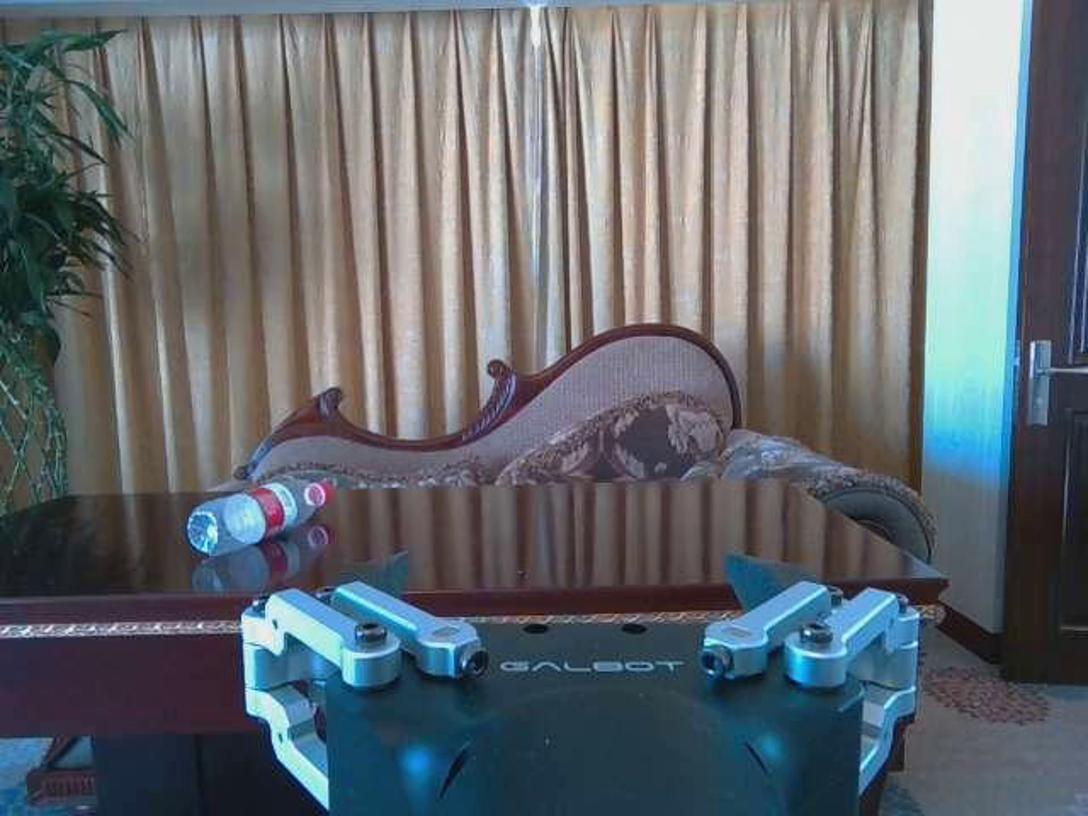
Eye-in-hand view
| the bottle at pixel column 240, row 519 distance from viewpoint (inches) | 29.8 |
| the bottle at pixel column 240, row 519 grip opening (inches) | 2.3 |
